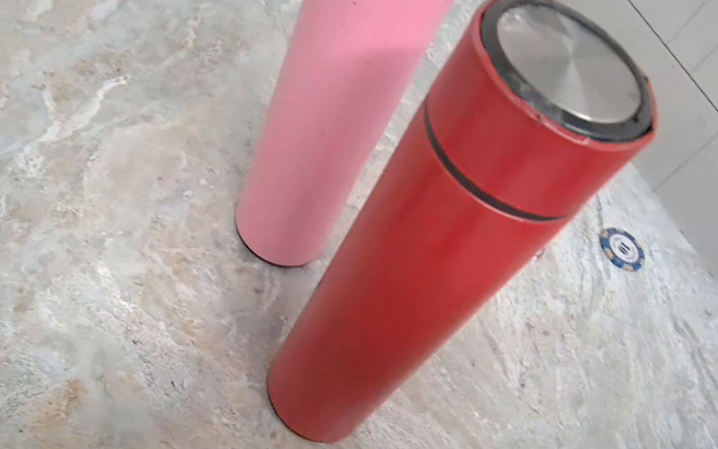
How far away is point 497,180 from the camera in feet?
0.649

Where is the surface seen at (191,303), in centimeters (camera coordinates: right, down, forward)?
(-10.4, 4.5, 35.4)

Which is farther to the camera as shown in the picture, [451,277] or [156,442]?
[156,442]

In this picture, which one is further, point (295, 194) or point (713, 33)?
point (713, 33)

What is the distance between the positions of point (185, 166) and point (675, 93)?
1.594ft

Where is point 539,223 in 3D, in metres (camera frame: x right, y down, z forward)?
(0.056, 0.002, 0.209)

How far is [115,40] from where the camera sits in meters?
0.465

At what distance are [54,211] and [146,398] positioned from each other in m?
0.132

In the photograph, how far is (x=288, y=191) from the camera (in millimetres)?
358

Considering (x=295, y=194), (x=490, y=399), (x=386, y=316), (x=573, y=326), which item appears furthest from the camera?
(x=573, y=326)

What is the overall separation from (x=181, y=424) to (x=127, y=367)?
44 mm

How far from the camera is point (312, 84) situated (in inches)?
12.39

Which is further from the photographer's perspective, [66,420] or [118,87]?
[118,87]

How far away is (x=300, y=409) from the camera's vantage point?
316 mm

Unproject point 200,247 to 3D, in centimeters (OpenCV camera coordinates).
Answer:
(-10.5, 1.5, 38.3)

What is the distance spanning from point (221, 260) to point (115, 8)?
0.232m

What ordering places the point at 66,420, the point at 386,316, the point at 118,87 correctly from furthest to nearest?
the point at 118,87 > the point at 66,420 > the point at 386,316

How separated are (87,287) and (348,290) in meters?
0.174

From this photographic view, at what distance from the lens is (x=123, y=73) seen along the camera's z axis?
449mm

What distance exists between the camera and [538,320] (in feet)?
1.520

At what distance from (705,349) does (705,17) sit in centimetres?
29.1

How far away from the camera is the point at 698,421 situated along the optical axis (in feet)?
1.529

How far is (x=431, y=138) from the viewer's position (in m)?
0.209
